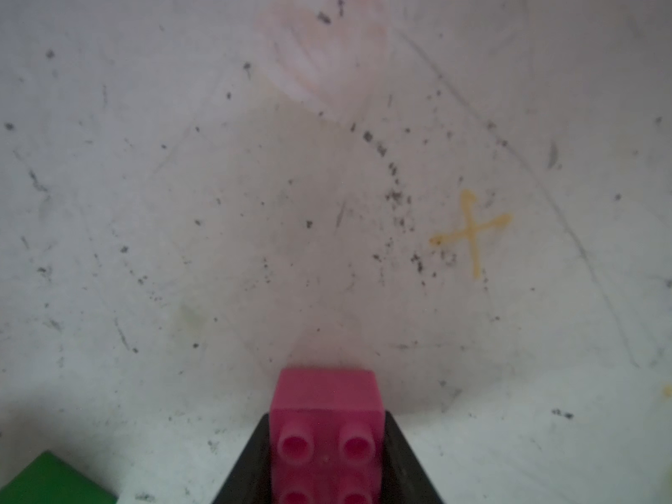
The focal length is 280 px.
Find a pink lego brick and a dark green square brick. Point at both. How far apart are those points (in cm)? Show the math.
Pink lego brick: at (326, 410), depth ≈ 8.0 cm
Dark green square brick: at (49, 481), depth ≈ 9.8 cm
Offset in the image plane ≈ 10.2 cm
Depth offset = 9.8 − 8.0 = 1.8 cm
Distance = √(offset in the image plane² + depth offset²) = √(10.2² + 1.8²) = 10.4 cm
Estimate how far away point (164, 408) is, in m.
0.100
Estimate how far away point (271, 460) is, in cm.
8.2
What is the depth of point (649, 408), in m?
0.103
